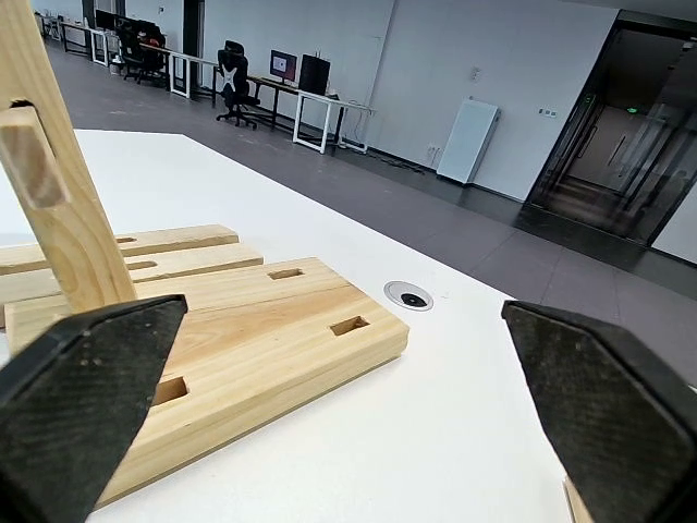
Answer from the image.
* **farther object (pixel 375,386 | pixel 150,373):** Pixel 375,386.
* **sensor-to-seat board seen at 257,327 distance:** 22.7 centimetres.
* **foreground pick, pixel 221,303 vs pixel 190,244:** Pixel 221,303.
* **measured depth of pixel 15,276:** 23.1 centimetres.
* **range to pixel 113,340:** 6.7 centimetres.
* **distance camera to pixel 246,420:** 17.9 centimetres.
